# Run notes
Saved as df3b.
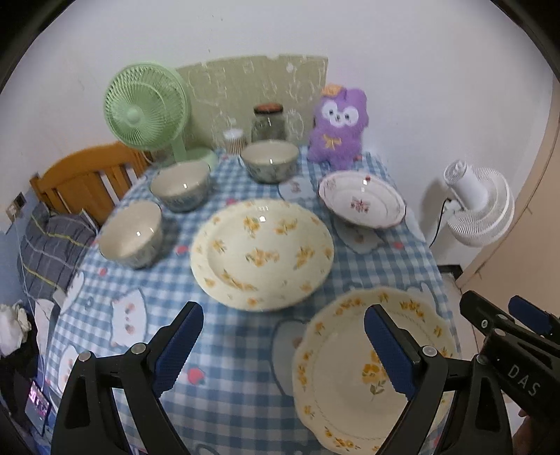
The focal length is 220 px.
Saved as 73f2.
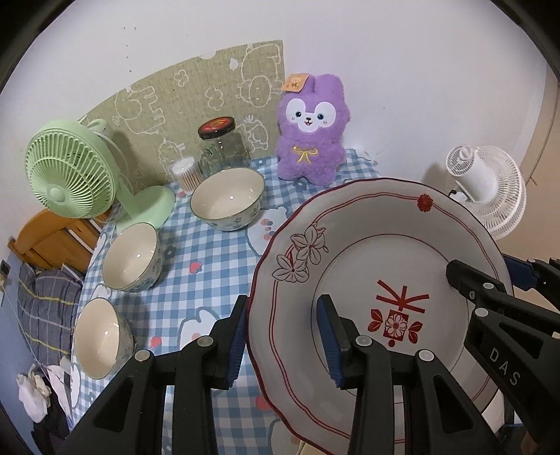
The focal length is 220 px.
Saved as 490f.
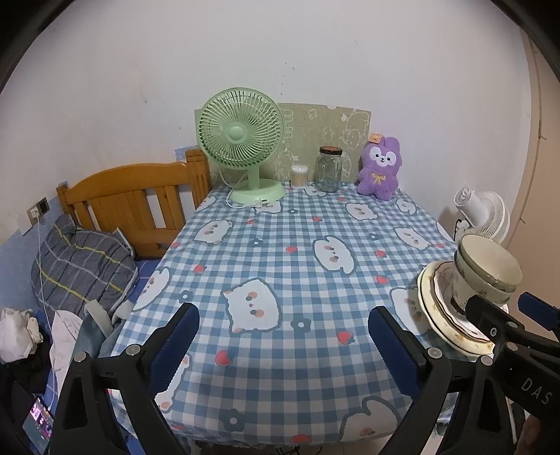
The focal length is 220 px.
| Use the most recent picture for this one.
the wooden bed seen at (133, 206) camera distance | 751 mm |
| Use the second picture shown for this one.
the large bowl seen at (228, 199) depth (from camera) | 373 mm |
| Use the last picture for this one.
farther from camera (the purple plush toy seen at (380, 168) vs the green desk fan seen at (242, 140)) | the purple plush toy |
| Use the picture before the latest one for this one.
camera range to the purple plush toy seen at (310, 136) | 342 mm |
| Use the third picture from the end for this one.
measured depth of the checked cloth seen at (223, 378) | 213 mm |
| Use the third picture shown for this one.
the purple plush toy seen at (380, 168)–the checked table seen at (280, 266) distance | 467 mm |
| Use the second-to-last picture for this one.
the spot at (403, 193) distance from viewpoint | 130 mm |
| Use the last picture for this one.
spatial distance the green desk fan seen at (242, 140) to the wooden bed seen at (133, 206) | 627 mm |
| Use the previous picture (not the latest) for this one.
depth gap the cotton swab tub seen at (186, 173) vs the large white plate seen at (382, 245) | 258 mm |
